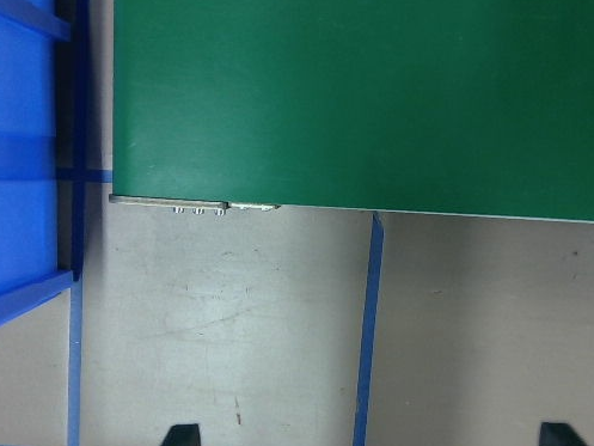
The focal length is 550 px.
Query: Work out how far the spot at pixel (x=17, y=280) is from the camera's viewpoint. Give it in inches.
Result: Close to 15.4 in.
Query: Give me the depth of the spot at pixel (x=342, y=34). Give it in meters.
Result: Maybe 0.359 m.
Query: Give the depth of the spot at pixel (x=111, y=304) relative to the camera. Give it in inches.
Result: I'd say 18.1 in.
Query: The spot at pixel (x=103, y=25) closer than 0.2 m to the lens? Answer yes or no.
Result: No.
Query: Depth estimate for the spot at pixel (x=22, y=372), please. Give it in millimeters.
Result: About 470 mm.
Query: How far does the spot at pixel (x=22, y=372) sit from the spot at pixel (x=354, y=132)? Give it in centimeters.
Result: About 33.9 cm apart.
